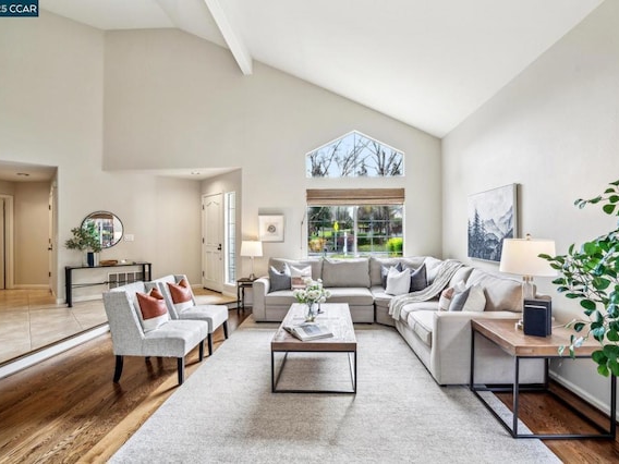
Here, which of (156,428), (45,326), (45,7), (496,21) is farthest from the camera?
(45,7)

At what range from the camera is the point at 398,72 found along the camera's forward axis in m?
4.16

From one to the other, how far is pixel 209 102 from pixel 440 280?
4618mm

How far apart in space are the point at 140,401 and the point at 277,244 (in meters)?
3.39

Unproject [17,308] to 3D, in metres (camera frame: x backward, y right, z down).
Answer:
(-5.40, -4.38, 1.16)

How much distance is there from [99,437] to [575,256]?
2.77 metres

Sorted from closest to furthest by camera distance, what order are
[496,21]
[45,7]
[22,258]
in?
[496,21] < [45,7] < [22,258]

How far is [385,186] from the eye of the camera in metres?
5.72

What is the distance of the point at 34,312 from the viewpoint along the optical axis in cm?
518

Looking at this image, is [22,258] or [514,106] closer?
[514,106]

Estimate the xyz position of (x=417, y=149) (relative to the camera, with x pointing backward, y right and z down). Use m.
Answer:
(-5.68, 1.78, -1.35)

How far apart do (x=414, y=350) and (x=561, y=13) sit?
3.04 m

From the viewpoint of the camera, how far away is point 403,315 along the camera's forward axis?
3835 millimetres

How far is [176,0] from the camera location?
5.01m

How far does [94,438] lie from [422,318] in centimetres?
271

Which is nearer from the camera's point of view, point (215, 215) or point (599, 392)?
point (599, 392)

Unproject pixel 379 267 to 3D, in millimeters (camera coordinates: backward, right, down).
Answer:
(-5256, 1067, 536)

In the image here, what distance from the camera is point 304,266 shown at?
5293 mm

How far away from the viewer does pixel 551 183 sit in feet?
9.38

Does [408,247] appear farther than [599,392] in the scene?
Yes

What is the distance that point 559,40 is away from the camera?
2742 mm

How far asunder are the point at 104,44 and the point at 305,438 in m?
6.94

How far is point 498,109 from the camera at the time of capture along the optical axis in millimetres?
3729
